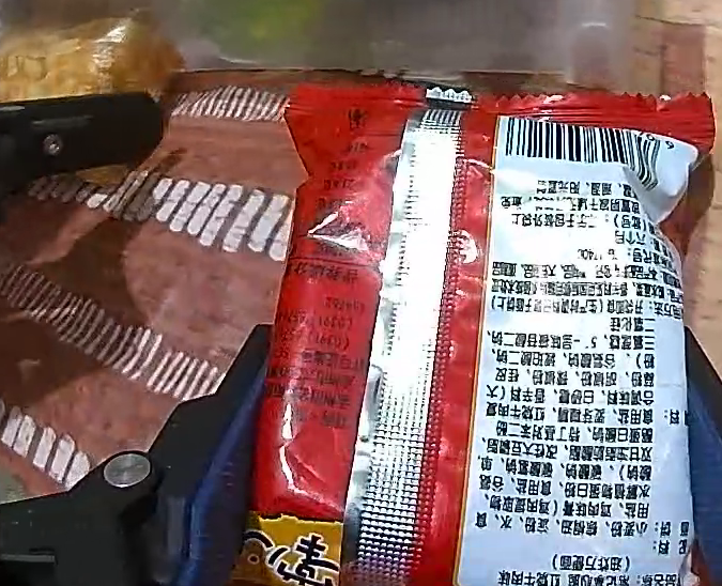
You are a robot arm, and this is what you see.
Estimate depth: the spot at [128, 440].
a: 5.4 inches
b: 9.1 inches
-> a
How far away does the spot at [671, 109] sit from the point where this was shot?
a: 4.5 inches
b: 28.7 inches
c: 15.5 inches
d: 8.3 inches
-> a
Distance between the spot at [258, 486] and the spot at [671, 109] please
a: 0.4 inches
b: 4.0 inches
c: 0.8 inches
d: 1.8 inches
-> b
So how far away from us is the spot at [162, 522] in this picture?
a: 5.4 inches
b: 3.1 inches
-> b
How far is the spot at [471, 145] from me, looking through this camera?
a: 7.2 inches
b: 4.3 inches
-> b
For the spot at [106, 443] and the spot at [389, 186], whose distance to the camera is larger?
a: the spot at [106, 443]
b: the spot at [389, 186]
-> a
